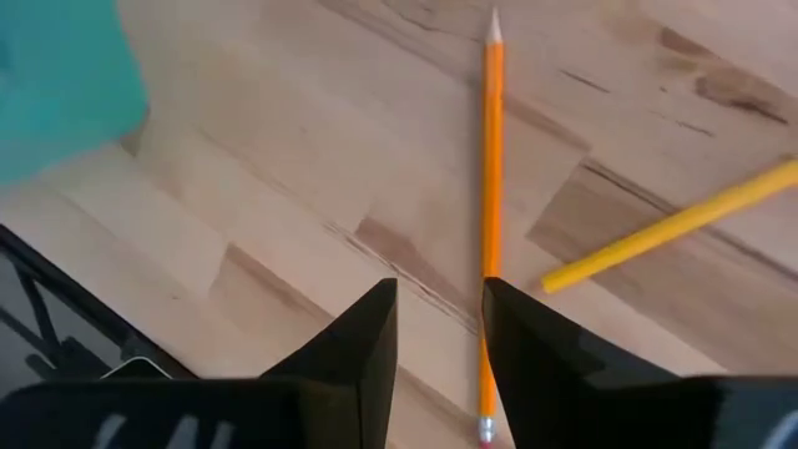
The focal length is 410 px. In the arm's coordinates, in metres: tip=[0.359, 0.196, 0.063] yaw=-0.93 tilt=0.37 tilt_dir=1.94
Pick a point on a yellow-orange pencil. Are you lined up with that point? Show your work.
Yellow-orange pencil: at (673, 227)
Where the gripper would land: (488, 230)
Gap right in the image ≈ 0.068 m
Gap up in the image ≈ 0.008 m
Image right, in the arm's axes = (cos(yaw), sin(yaw)) = (cos(-0.93), sin(-0.93)) = (0.598, -0.802)
Image up, in the arm's axes = (-sin(yaw), cos(yaw)) = (0.802, 0.598)
Move = gap right · image right + gap up · image up = 0.068 · (0.598, -0.802) + 0.008 · (0.802, 0.598) = (0.047, -0.050) m
Target = tip + move = (0.359, 0.196) + (0.047, -0.050) = (0.406, 0.146) m
Length of the move = √(0.047² + (-0.050)²) = 0.069 m
Lined up (within 0.02 m)? 0.069 ≥ 0.02, so no
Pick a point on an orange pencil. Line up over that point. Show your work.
Orange pencil: at (493, 187)
Where the gripper would land: (488, 230)
Gap right in the image ≈ 0.001 m
Gap up in the image ≈ 0.018 m
Image right, in the arm's axes = (cos(yaw), sin(yaw)) = (cos(-0.93), sin(-0.93)) = (0.598, -0.802)
Image up, in the arm's axes = (-sin(yaw), cos(yaw)) = (0.802, 0.598)
Move = gap right · image right + gap up · image up = 0.001 · (0.598, -0.802) + 0.018 · (0.802, 0.598) = (0.015, 0.010) m
Target = tip + move = (0.359, 0.196) + (0.015, 0.010) = (0.374, 0.206) m
Length of the move = √(0.015² + 0.010²) = 0.018 m
Lined up before moving (within 0.02 m)? 0.018 < 0.02, so yes
